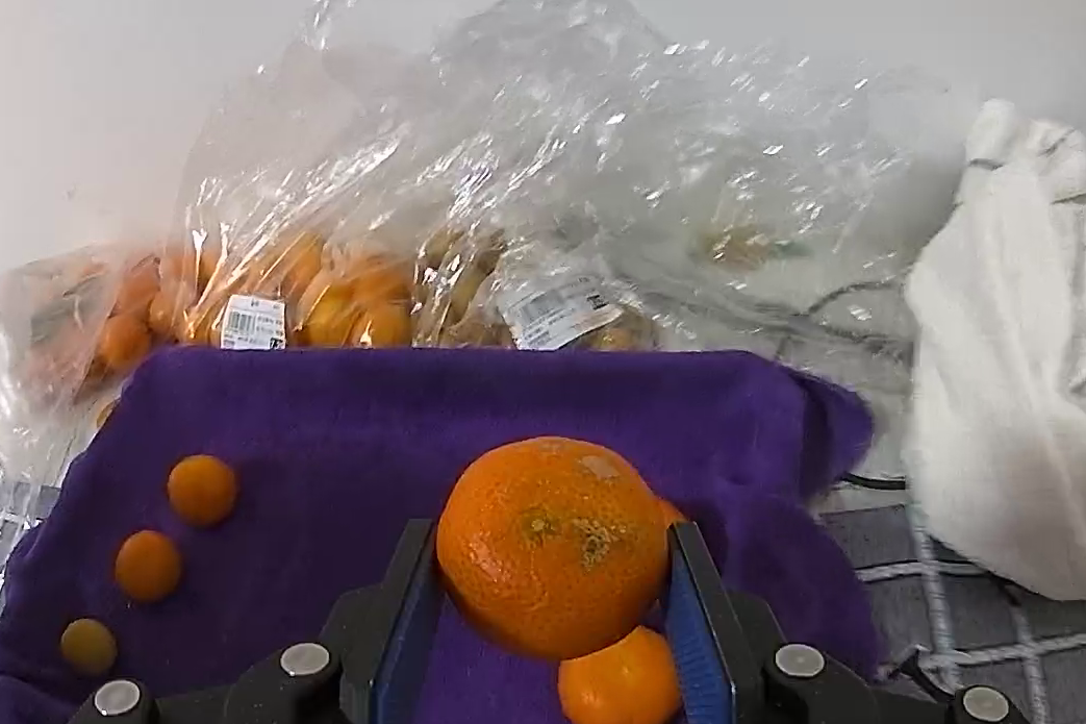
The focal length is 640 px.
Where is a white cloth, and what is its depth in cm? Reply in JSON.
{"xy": [1038, 458], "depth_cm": 17.4}
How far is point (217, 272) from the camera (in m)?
0.36
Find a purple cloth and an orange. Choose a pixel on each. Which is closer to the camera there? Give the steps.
Purple cloth: at (344, 445), depth ~ 29.7 cm
Orange: at (552, 529), depth ~ 10.3 cm
Depths: 10.3 < 29.7
Closer: orange
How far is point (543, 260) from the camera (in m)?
0.31
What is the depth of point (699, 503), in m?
0.25
